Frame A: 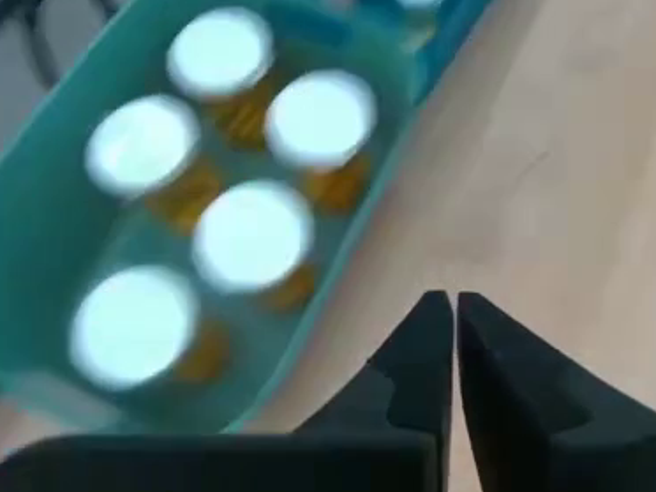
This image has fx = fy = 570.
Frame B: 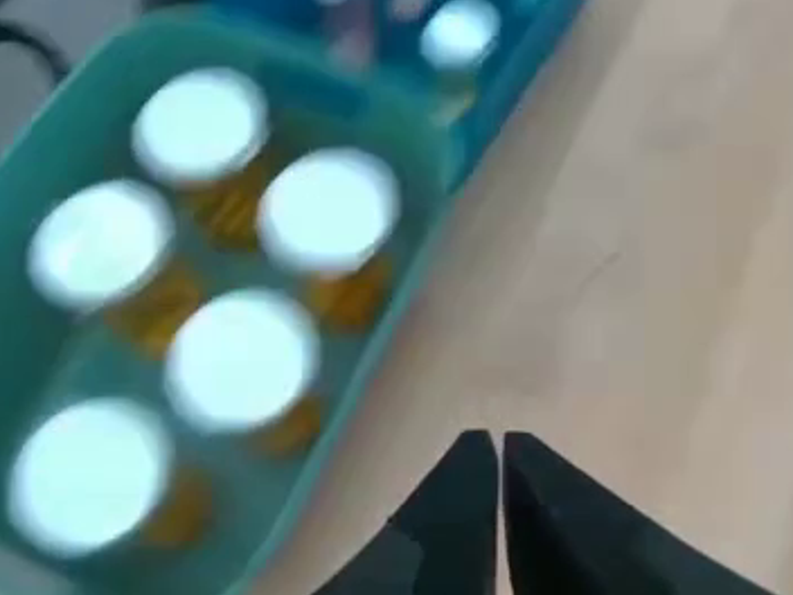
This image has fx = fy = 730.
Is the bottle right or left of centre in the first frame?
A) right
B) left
B
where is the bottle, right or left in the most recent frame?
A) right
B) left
B
